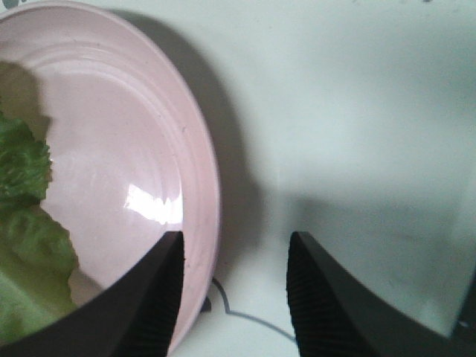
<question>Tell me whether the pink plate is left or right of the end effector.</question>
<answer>Left.</answer>
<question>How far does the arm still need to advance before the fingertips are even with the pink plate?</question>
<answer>Approximately 10.2 centimeters.</answer>
